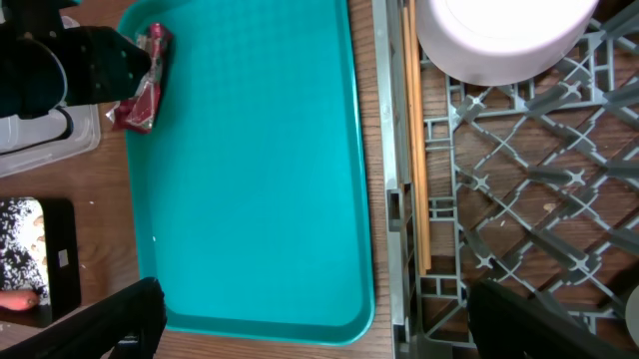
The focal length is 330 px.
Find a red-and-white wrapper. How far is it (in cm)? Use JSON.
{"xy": [132, 116], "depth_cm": 39.6}
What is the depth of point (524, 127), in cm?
27.4
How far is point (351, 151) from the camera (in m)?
0.329
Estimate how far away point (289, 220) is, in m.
0.357
